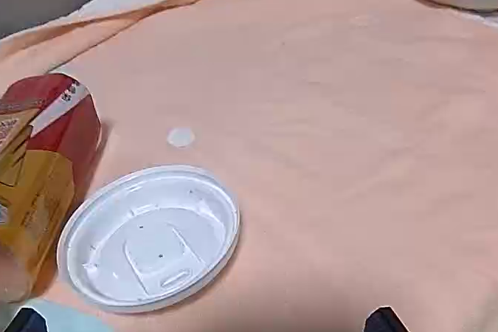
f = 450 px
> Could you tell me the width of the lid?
0.096 m
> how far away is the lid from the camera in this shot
0.235 m
